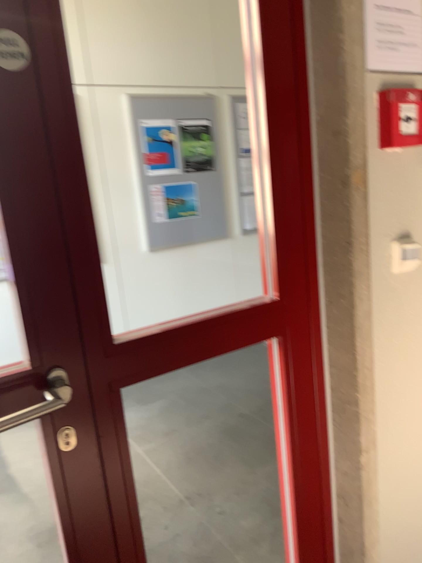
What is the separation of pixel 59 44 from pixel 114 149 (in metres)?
2.90

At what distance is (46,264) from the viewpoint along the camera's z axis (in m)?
0.79

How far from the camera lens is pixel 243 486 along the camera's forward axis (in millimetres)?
2137

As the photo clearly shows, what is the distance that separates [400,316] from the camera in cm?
126

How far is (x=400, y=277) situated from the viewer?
123cm

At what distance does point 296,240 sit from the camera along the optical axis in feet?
3.62

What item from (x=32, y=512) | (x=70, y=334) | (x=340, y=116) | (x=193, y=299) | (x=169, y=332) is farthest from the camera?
(x=193, y=299)

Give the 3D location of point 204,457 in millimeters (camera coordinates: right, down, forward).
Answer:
(-38, 910, 2387)

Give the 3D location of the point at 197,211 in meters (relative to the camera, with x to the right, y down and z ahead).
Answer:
(-0.12, -0.59, 4.03)

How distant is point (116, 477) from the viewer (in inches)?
36.2

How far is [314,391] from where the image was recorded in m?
1.21

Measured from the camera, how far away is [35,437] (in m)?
2.77

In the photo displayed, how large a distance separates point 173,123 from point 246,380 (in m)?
2.12

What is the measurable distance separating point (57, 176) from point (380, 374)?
3.18 ft

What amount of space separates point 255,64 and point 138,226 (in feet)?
9.22

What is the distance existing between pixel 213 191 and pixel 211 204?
12cm

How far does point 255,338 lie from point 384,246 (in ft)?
1.42

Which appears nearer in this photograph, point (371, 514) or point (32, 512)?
point (371, 514)

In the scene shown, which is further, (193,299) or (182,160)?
(193,299)

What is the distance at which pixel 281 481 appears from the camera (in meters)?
1.22

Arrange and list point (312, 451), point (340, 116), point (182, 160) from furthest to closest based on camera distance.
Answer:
point (182, 160) > point (312, 451) > point (340, 116)

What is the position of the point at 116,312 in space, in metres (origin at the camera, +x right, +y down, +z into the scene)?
(-0.77, 0.26, 3.78)
